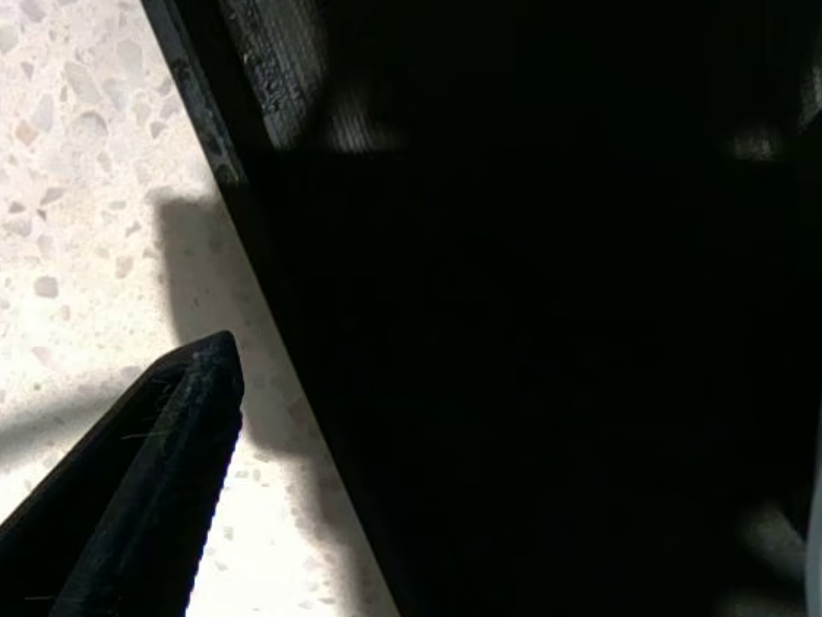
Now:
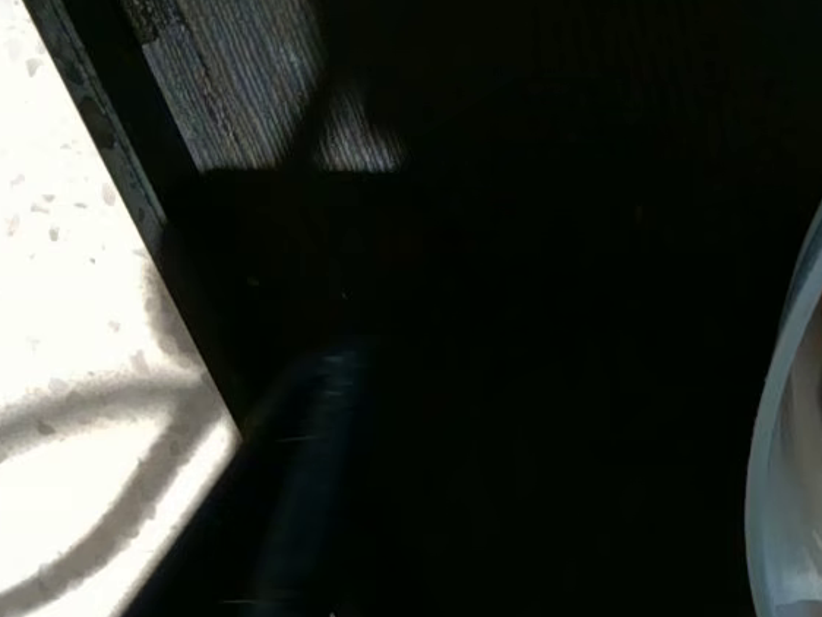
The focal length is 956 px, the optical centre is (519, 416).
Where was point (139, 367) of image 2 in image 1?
hidden
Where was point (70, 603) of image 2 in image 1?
hidden
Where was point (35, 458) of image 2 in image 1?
hidden
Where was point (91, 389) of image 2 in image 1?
hidden
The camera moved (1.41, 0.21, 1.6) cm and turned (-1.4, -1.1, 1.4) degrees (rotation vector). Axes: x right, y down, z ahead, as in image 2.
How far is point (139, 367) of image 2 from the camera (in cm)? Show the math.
Same point in image 1: hidden, so can't triangulate
Depth ≈ 15.9 cm
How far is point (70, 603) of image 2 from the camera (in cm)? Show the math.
Same point in image 1: hidden, so can't triangulate
Depth ≈ 18.3 cm
